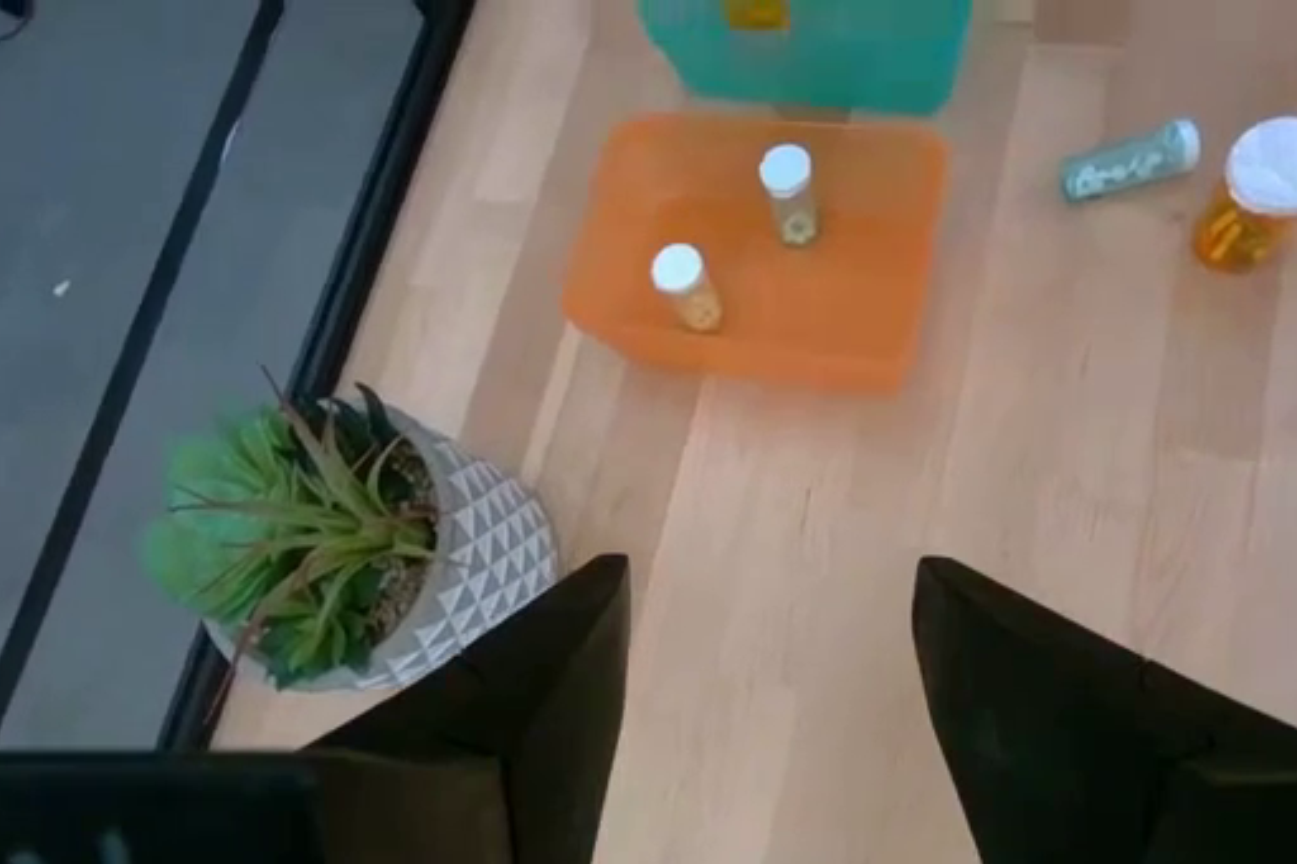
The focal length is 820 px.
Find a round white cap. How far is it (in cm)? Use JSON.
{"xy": [786, 163], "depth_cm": 42.5}
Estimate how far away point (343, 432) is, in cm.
34.8
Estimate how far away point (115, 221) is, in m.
1.85
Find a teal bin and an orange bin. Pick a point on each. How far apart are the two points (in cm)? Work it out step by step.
Teal bin: pixel (867, 51), depth ≈ 44.2 cm
Orange bin: pixel (822, 300), depth ≈ 46.8 cm
Gap across the image ≈ 13.2 cm
Depth gap = 46.8 - 44.2 = 2.6 cm
Total distance = sqrt(gap across the image^2 + depth gap^2) = sqrt(13.2^2 + 2.6^2) = 13.5 cm
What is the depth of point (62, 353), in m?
1.78
